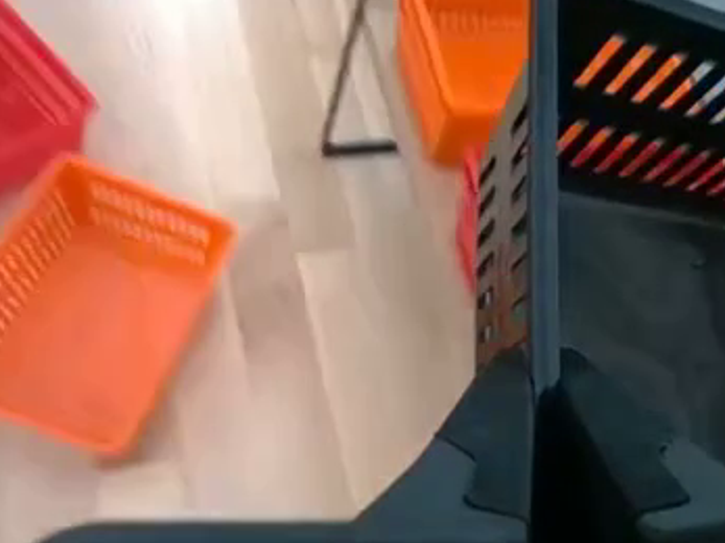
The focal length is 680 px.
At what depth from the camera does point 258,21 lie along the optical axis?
60.4cm

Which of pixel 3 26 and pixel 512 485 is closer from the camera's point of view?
pixel 512 485

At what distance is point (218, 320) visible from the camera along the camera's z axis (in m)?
0.474

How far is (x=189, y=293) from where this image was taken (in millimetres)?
477

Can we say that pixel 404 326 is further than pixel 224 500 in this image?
Yes

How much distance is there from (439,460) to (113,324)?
42.0 centimetres

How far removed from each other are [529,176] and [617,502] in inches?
2.66

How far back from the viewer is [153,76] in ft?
1.809

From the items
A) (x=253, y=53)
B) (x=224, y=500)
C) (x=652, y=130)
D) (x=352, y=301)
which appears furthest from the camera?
(x=253, y=53)

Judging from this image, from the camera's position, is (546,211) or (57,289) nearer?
(546,211)

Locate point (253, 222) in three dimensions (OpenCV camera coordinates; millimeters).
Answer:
(-77, -36, 514)

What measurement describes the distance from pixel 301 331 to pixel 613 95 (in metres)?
0.350

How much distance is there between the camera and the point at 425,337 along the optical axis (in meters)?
0.504

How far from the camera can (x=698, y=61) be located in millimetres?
149

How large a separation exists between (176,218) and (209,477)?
16.3 cm

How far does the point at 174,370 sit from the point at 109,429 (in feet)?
0.166

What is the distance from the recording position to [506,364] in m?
0.100

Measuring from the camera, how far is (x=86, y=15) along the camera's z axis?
56.2cm

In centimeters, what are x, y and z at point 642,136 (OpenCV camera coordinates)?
(7.4, -3.6, 17.2)

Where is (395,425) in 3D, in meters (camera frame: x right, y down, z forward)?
(0.024, 0.106, 0.469)

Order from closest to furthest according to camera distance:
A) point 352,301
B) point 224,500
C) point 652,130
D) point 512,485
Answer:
1. point 512,485
2. point 652,130
3. point 224,500
4. point 352,301

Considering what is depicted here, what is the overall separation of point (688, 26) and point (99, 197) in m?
0.399

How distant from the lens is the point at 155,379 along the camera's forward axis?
0.447m
